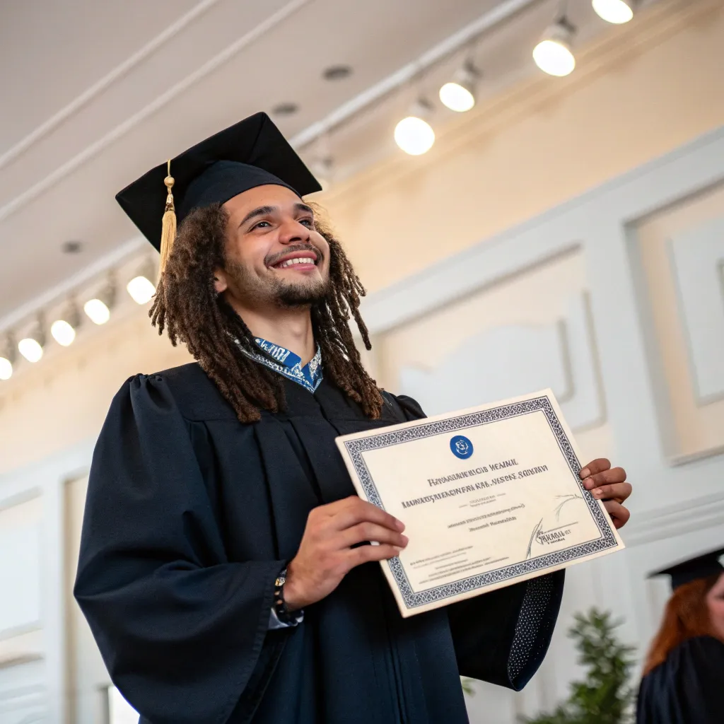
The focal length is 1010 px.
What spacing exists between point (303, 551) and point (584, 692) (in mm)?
1597

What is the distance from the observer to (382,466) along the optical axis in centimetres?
151

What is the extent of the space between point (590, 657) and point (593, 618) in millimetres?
114

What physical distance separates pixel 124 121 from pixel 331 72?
88 cm

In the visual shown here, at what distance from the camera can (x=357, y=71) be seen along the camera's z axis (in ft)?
13.0

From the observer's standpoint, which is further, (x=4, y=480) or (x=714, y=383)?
(x=4, y=480)

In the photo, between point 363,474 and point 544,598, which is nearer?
point 363,474

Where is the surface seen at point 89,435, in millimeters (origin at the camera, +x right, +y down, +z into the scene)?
(-1449, 393, 5375)

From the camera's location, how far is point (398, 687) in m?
1.55

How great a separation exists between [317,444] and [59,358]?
14.3 feet

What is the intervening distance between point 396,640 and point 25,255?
160 inches

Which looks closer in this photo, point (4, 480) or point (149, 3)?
point (149, 3)

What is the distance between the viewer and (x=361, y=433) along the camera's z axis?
152 cm

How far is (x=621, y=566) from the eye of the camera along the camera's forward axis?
325 cm

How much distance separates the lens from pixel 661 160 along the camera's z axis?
3.38 m

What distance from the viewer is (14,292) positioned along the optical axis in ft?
18.0

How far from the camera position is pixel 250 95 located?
4.02 meters

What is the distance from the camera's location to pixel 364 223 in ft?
14.5

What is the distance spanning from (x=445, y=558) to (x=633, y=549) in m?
1.90

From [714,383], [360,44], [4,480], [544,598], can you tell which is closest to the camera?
[544,598]

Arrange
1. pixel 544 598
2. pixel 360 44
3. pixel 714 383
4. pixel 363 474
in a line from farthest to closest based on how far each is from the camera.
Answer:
pixel 360 44 > pixel 714 383 > pixel 544 598 > pixel 363 474

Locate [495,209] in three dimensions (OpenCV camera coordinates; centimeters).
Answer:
(52, -59, 392)

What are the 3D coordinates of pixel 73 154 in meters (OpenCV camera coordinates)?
(-1.23, -0.89, 4.32)
